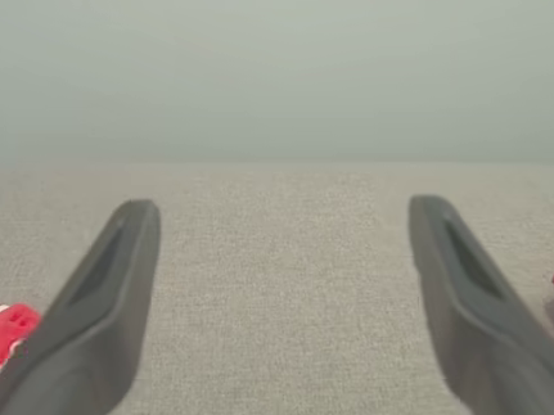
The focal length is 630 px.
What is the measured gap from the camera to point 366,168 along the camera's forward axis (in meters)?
0.530

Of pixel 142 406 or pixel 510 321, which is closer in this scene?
pixel 510 321

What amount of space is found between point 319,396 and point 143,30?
0.588m

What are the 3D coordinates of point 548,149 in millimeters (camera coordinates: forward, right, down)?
(872, 379, -80)

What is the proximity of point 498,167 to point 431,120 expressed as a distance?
326 millimetres

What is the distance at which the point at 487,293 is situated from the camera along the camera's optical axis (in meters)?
0.085

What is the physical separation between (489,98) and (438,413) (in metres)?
0.621

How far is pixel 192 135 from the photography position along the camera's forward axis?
848 mm

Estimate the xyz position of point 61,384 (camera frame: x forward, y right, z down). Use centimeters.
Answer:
(7.2, -2.4, 2.0)

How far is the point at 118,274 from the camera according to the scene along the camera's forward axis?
8.7cm

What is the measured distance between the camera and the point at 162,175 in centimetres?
51.4

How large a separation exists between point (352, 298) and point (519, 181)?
0.220 meters

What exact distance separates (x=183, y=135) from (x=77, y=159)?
146mm

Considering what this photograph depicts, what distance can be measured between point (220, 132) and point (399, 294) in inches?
20.65

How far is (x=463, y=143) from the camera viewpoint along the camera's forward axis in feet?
2.828

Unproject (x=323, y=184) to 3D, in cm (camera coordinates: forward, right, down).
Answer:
(49.5, 3.6, -1.8)

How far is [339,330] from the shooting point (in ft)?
1.121

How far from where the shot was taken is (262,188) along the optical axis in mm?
490

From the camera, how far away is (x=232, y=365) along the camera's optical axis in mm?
320
